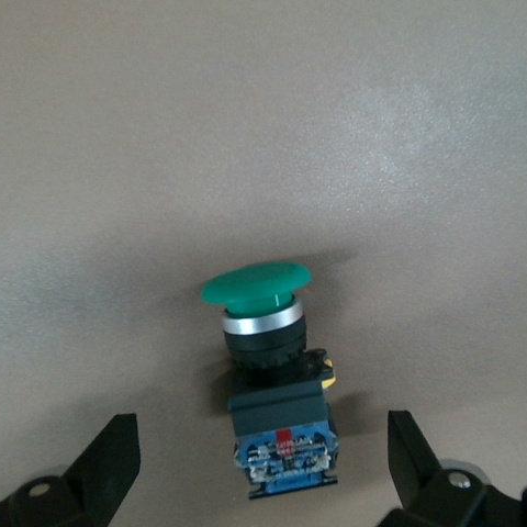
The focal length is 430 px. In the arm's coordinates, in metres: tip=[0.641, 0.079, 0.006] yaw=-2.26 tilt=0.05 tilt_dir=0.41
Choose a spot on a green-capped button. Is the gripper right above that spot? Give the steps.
Green-capped button: pixel (267, 361)
Where the gripper would land: (263, 419)
Offset right in the picture ≈ 0.003 m
Offset up in the picture ≈ 0.027 m
Picture right, in the arm's axes = (cos(yaw), sin(yaw)) = (cos(-2.26), sin(-2.26)) = (-0.636, -0.772)
Picture up, in the arm's axes = (-sin(yaw), cos(yaw)) = (0.772, -0.636)
Move = offset right × picture right + offset up × picture up = 0.003 × (-0.636, -0.772) + 0.027 × (0.772, -0.636) = (0.019, -0.019) m
Target = tip + move = (0.641, 0.079) + (0.019, -0.019) = (0.660, 0.060) m
Distance to move = √(0.019² + (-0.019)²) = 0.027 m
Lined up (within 0.02 m)? 0.027 ≥ 0.02, so no
